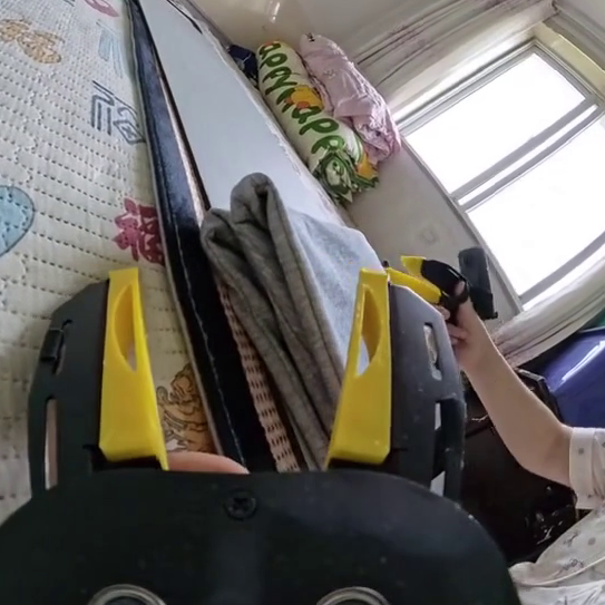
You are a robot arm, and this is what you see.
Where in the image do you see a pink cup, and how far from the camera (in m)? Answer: I don't see a pink cup.
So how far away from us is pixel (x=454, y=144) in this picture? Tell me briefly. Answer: Pixel (x=454, y=144) sits about 2.11 metres away.
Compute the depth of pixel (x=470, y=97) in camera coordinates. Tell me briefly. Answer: Approximately 2.06 metres.
